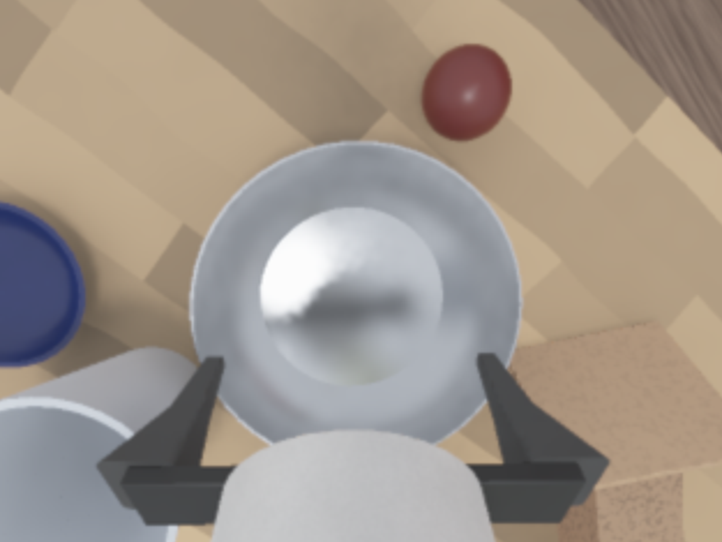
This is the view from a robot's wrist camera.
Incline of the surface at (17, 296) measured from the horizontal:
0°
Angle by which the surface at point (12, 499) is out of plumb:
8°
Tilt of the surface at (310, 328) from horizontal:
0°
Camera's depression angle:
81°
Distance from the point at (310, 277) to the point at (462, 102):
10.7 cm
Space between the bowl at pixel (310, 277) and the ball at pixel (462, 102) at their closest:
1.9 cm
